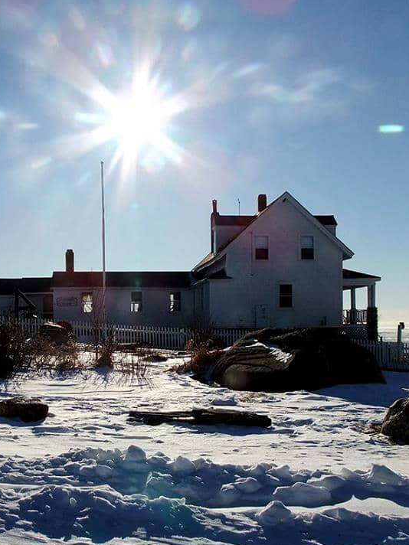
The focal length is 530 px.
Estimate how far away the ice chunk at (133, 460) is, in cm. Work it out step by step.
Endpoints: (135, 445), (135, 472)
True span ≈ 25.1 cm
Apparent span = 472 - 445 = 27 px
Depth = focal length * true span / apparent span = 530 * 25.1 / 27 = 492.7 cm
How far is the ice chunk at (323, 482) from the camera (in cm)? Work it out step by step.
Endpoints: (306, 482), (345, 482)
True span ≈ 32.5 cm
Apparent span = 345 - 306 = 39 px
Depth = focal length * true span / apparent span = 530 * 32.5 / 39 = 441.7 cm
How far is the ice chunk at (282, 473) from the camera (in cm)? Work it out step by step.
Endpoints: (270, 473), (291, 473)
True span ≈ 18.9 cm
Apparent span = 291 - 270 = 21 px
Depth = focal length * true span / apparent span = 530 * 18.9 / 21 = 477.0 cm
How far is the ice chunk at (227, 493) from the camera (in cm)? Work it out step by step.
Endpoints: (217, 495), (240, 495)
True span ≈ 18.6 cm
Apparent span = 240 - 217 = 23 px
Depth = focal length * true span / apparent span = 530 * 18.6 / 23 = 428.6 cm
